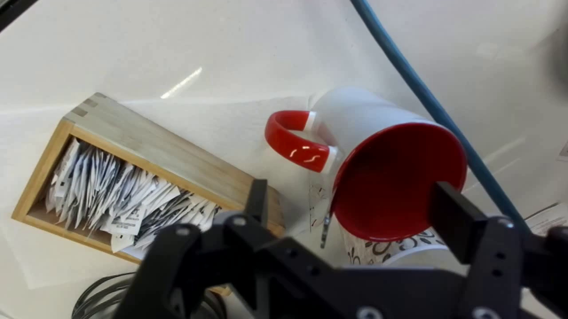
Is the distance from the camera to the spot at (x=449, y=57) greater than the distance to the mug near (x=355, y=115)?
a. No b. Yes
b. Yes
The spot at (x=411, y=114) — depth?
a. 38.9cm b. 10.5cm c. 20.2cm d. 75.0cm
c. 20.2cm
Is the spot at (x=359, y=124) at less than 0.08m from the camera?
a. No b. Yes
a. No
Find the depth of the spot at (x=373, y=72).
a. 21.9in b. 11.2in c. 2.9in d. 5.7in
b. 11.2in
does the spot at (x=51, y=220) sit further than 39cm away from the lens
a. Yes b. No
b. No
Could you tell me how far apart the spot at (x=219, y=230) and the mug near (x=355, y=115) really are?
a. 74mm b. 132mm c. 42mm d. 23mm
b. 132mm
